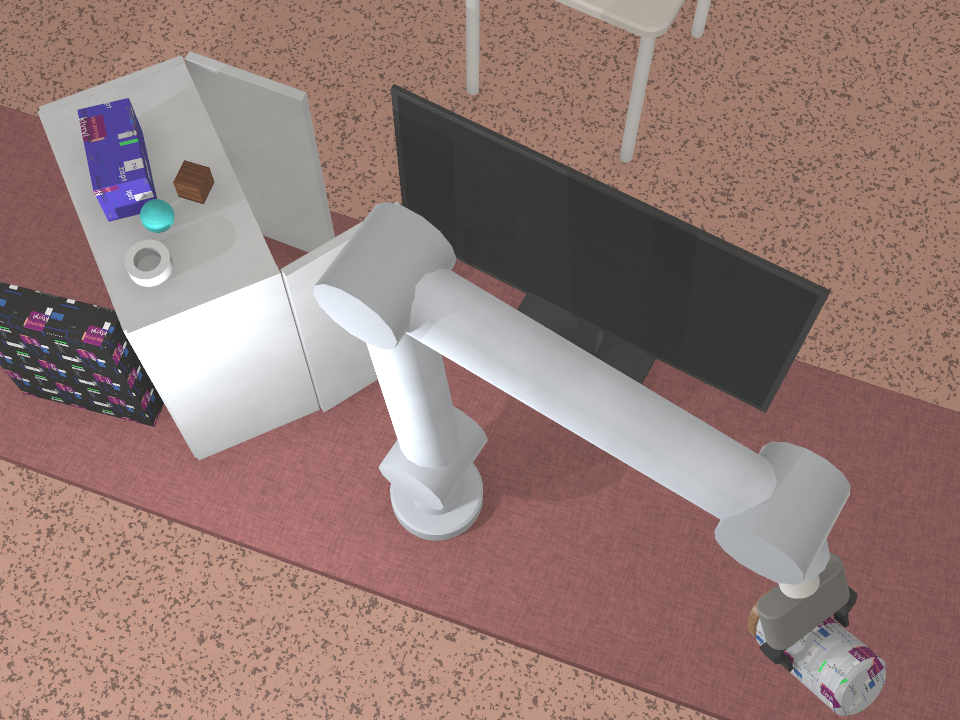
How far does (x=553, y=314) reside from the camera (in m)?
2.003

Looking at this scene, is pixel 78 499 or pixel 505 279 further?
pixel 78 499

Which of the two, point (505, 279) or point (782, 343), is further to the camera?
point (505, 279)

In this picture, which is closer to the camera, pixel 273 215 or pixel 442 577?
pixel 442 577

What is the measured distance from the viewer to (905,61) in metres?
3.009

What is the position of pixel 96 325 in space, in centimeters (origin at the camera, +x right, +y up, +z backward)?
(-49.1, 4.4, -169.5)

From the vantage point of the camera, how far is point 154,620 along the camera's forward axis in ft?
8.145

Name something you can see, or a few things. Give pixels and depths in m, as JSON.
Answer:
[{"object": "jar", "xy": [832, 665], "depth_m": 1.443}]

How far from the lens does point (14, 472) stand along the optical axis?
8.535 ft

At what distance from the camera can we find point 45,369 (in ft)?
5.996

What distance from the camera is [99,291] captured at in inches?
79.85

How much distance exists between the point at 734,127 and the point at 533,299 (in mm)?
1123

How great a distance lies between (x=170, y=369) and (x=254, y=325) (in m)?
0.118

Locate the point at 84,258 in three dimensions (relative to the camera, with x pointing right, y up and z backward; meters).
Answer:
(-0.613, 0.157, -2.052)

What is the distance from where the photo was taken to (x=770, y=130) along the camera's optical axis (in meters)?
2.932

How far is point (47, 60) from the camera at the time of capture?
300.5 cm

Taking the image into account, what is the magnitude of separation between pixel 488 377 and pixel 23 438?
91.5cm

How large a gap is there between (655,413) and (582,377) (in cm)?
8.2
